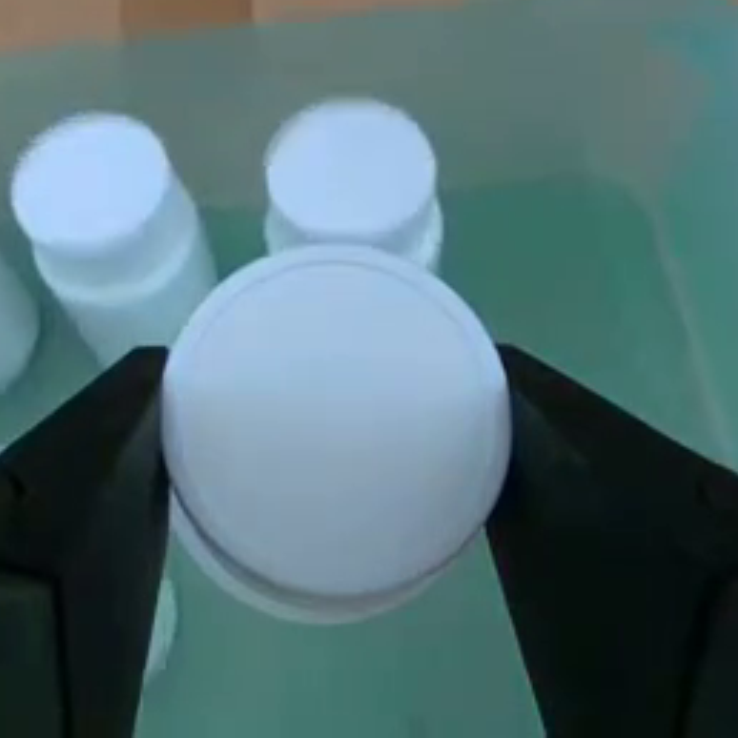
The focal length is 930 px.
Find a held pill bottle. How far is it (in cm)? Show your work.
Position in the image: (333, 421)
Opposite edges: (337, 247), (337, 602)
Size in the image = 602 − 247 = 355 px
Physical size ≈ 3.5 cm
Distance = focal length × physical size / size in the image = 930 × 3.5 / 355 = 9.2 cm
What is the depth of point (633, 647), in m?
0.069
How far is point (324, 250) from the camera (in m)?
0.099
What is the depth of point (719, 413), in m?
0.226
